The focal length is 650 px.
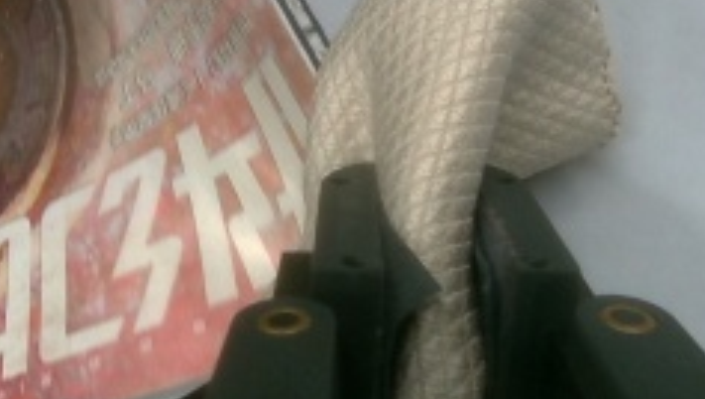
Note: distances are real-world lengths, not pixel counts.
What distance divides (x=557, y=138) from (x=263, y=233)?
0.206 feet

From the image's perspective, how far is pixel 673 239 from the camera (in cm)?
11.1

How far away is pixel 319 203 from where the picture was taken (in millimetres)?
89

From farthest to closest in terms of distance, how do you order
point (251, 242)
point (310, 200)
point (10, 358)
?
point (10, 358)
point (251, 242)
point (310, 200)

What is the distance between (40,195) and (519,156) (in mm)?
127

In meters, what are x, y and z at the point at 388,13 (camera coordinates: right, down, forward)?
(0.005, -0.027, 0.092)

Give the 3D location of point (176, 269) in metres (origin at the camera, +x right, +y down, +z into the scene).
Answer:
(-0.038, 0.015, 0.141)

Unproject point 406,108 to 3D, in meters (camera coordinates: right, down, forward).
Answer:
(0.007, -0.012, 0.088)

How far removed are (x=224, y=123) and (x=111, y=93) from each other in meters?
0.038

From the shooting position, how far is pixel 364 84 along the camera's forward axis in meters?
0.097

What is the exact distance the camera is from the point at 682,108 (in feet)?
0.387

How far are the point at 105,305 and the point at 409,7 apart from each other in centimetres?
10.0

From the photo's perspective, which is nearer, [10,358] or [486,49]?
[486,49]

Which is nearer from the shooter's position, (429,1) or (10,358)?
(429,1)

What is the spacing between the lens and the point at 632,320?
0.068 meters

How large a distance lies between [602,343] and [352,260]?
28 millimetres

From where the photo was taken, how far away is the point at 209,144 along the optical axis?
0.488 feet

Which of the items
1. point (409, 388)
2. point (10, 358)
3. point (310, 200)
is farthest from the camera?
point (10, 358)

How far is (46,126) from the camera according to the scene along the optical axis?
174 millimetres

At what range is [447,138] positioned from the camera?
0.084 metres

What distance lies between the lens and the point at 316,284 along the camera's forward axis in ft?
0.237

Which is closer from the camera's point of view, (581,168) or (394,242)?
(394,242)
